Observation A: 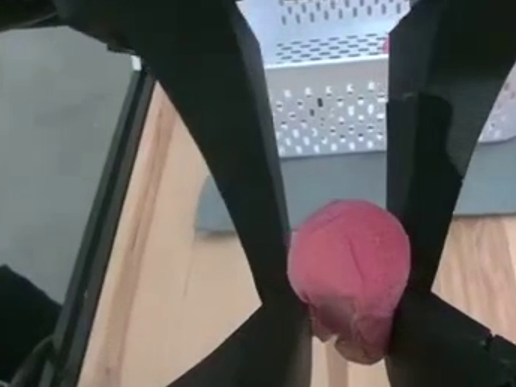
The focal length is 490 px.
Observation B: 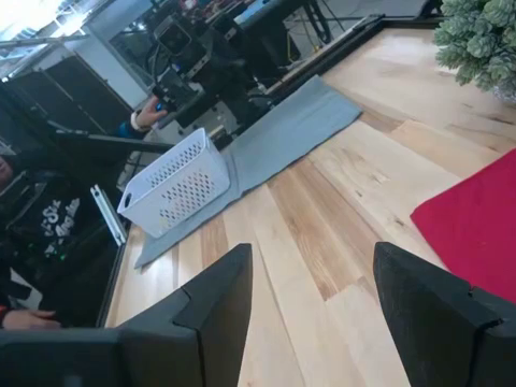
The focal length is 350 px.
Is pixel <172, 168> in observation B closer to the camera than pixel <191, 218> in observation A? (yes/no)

no

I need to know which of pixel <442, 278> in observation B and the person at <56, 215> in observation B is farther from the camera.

the person at <56, 215> in observation B

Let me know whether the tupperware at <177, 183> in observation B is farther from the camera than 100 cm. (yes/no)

no

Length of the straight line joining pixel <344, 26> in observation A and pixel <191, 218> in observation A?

18.6 cm

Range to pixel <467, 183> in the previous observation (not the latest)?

27.3 cm

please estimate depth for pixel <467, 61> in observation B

31.5 cm

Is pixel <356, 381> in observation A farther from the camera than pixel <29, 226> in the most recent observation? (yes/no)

no

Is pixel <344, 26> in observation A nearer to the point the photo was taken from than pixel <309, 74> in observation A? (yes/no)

no

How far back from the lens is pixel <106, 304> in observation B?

58.4 cm

